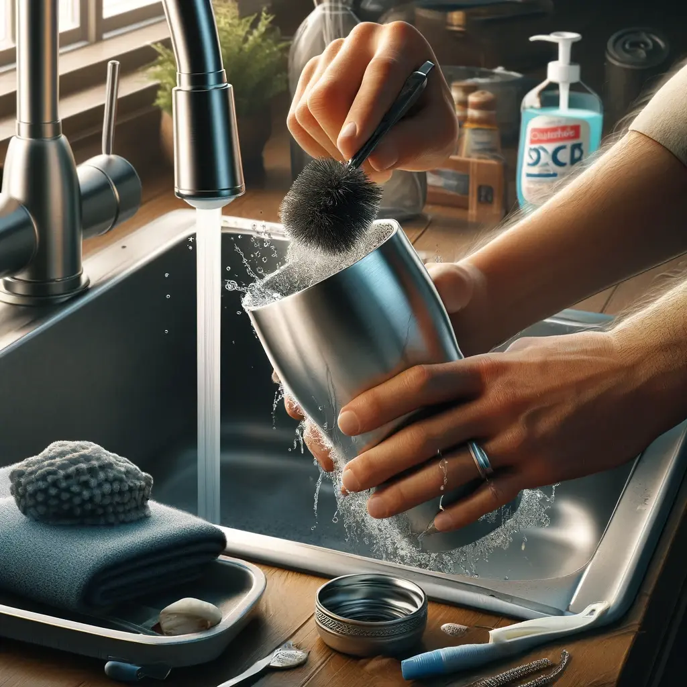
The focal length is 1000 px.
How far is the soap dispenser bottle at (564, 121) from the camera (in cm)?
116.3
